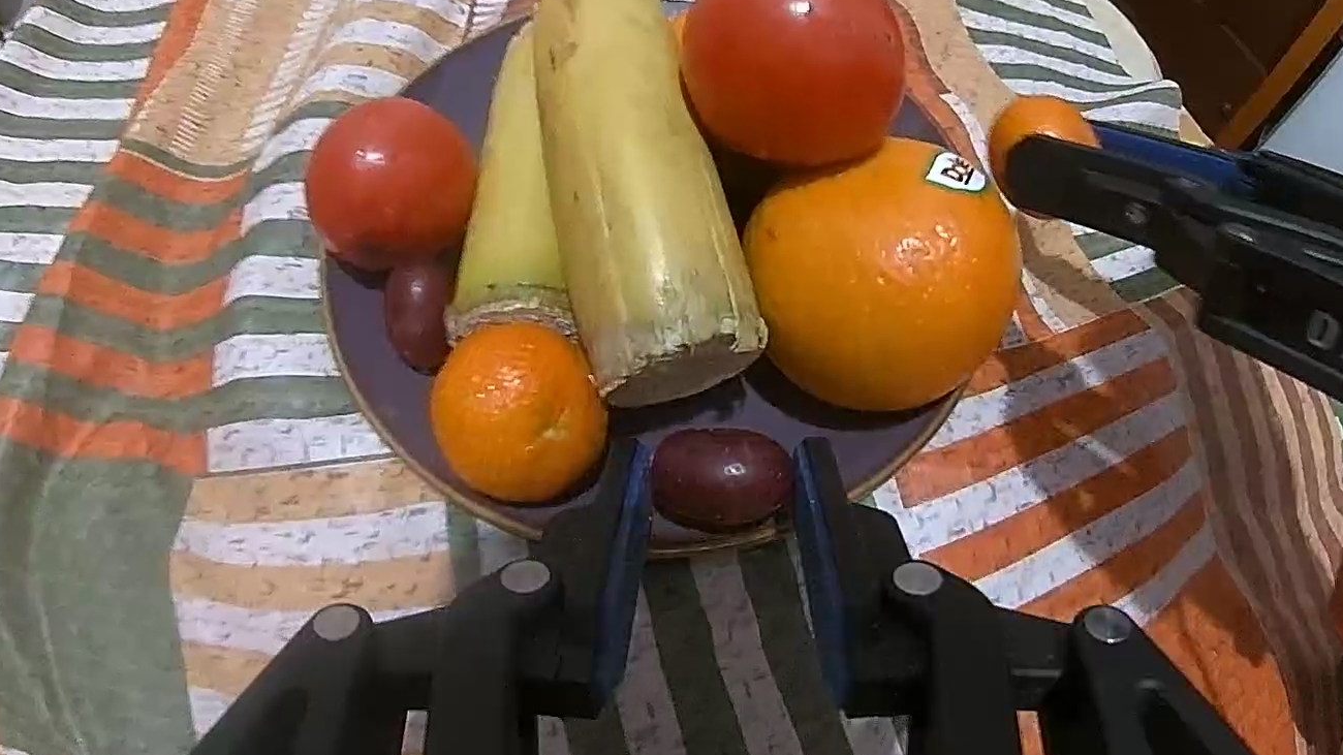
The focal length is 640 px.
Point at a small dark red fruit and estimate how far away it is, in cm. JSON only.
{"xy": [722, 477], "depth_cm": 11.6}
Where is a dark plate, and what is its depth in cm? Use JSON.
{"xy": [356, 343], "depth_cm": 14.0}
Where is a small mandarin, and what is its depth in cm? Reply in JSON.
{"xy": [519, 410], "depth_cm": 11.4}
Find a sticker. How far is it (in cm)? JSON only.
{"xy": [956, 172], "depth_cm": 12.9}
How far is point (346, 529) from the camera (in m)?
0.125
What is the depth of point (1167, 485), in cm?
15.8
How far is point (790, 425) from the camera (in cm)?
15.5
